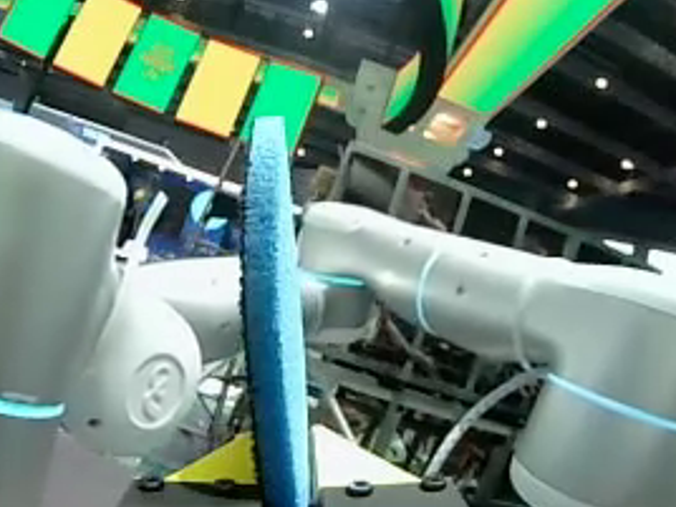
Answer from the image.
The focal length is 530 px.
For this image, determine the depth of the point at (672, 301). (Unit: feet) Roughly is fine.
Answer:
Approximately 1ft
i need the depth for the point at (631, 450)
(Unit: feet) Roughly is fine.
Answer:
Approximately 1ft
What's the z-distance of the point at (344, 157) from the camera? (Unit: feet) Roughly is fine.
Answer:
Approximately 8ft
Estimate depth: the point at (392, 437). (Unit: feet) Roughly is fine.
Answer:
Approximately 8ft
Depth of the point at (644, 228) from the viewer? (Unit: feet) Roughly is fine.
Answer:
Approximately 23ft
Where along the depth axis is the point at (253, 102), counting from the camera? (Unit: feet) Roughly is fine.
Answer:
Approximately 22ft
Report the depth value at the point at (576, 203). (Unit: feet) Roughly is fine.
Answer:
Approximately 24ft
